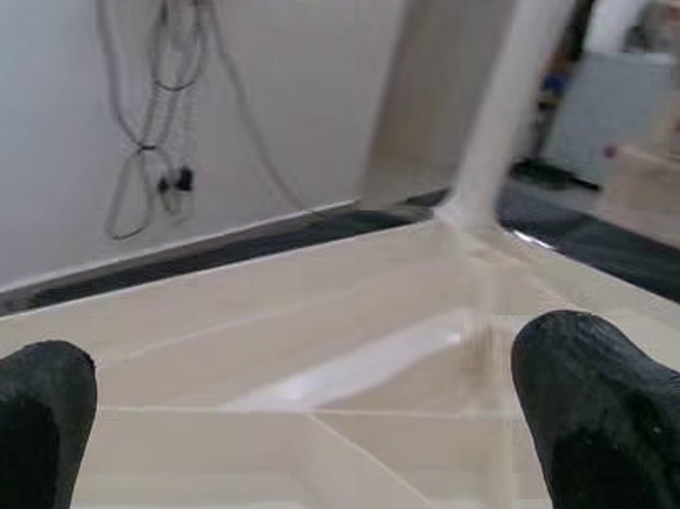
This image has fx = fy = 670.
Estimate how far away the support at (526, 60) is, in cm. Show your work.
Real span ≈ 3.2 cm
Endpoints: (502, 52), (544, 66)
Apparent span = √((544 − 502)² + (66 − 52)²) = 44 px
Distance = focal length × real span / apparent span = 670 × 3.2 / 44 = 48.7 cm
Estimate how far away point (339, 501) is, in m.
0.239
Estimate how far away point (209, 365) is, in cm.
30.7
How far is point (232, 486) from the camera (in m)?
0.242
